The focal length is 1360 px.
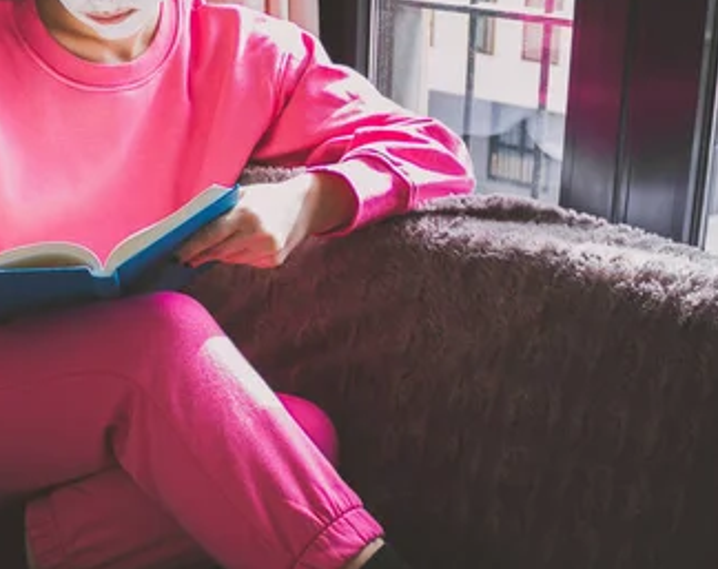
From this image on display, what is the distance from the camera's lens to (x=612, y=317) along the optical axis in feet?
4.32

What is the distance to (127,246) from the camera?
48.3 inches

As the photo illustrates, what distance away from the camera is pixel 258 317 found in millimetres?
1596

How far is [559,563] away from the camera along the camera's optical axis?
52.0 inches

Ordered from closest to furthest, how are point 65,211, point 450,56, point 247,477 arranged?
point 247,477
point 65,211
point 450,56

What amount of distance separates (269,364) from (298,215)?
0.79 feet

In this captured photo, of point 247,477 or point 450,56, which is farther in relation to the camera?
point 450,56

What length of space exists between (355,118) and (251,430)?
0.51 metres

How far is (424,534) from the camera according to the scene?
1.44 metres

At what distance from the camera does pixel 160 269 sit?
1368 mm

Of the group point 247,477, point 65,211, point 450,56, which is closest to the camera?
point 247,477

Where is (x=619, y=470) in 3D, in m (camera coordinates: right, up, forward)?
(0.25, -0.18, 1.29)

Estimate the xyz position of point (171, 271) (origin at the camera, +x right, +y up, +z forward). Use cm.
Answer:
(-20, 1, 141)

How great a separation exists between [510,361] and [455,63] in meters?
0.85

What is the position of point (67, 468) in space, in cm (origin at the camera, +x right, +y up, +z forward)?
(-29, -18, 133)

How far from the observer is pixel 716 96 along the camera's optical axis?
5.48 ft

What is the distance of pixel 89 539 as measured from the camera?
1336 mm

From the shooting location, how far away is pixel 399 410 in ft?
4.82

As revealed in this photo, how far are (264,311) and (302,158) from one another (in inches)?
7.7

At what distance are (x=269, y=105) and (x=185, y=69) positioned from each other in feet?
0.35

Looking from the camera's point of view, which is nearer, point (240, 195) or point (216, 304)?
point (240, 195)

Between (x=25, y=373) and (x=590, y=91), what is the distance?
0.84 meters
